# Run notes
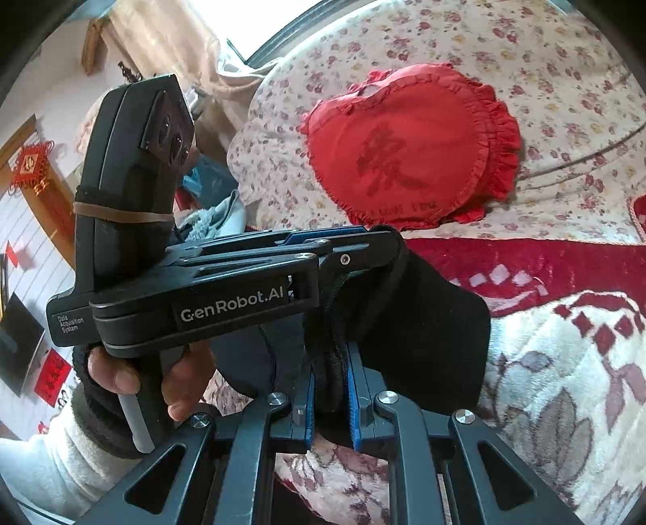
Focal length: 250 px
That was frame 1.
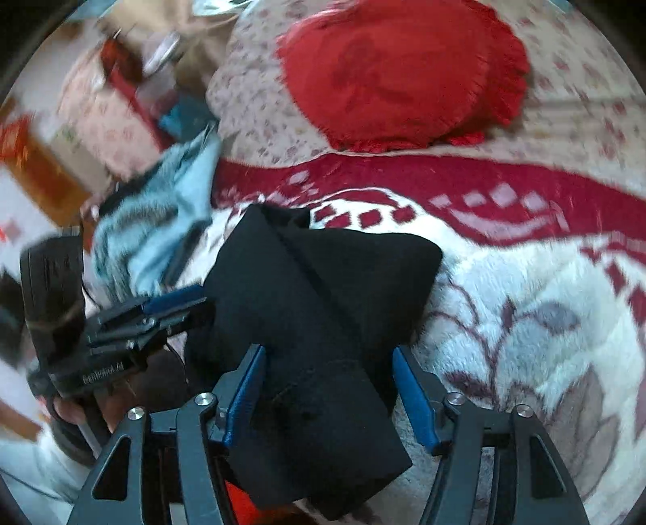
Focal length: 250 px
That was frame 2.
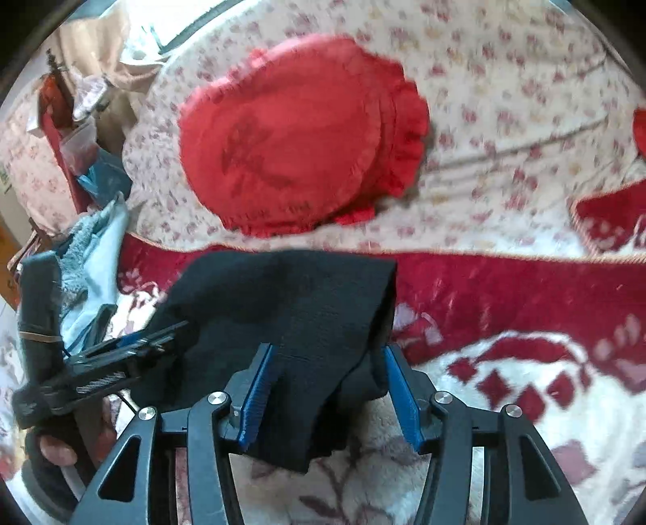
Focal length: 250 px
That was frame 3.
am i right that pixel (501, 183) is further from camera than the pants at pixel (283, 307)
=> Yes.
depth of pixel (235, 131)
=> 285 mm.
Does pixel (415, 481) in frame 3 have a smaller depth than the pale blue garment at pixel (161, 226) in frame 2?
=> Yes.
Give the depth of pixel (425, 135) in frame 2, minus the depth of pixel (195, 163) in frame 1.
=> -600 mm.
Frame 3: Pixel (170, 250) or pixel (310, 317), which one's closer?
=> Pixel (310, 317).
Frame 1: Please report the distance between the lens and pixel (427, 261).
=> 310 mm.
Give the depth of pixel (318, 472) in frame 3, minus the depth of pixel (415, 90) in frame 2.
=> -117 mm.
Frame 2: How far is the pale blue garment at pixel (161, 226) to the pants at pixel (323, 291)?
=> 505 mm.
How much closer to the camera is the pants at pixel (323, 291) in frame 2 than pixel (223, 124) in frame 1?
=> 887 mm.
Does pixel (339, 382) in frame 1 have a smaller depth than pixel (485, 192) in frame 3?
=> Yes.
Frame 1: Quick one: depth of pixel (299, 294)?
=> 86 mm.
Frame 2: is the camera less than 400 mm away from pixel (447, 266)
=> Yes.
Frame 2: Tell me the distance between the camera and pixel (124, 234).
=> 423 mm.
